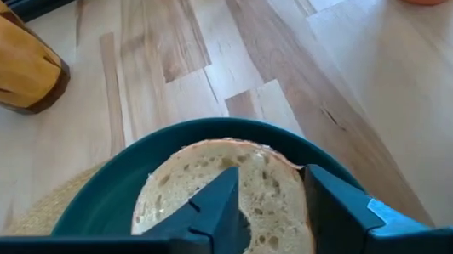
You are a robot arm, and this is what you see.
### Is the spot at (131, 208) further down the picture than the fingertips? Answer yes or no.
Yes

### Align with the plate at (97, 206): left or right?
left

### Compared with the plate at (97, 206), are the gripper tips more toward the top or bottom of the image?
Top

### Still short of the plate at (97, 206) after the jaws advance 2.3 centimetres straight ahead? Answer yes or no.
Yes

